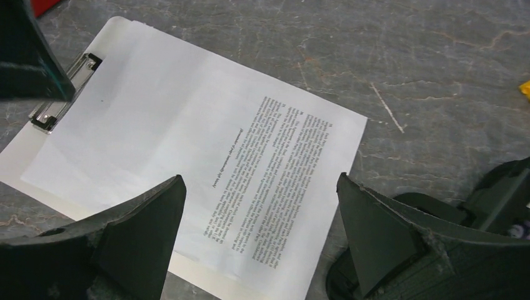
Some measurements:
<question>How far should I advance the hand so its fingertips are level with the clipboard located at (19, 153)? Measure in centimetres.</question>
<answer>about 8.8 centimetres</answer>
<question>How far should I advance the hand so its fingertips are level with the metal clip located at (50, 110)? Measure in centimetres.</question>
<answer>about 13.2 centimetres</answer>
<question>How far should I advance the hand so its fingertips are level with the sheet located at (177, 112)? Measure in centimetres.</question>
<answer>about 13.5 centimetres</answer>
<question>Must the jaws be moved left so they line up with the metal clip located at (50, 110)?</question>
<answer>yep</answer>
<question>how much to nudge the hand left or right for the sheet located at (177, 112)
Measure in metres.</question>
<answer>left: 0.092 metres</answer>
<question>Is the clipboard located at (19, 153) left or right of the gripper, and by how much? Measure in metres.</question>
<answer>left: 0.247 metres</answer>
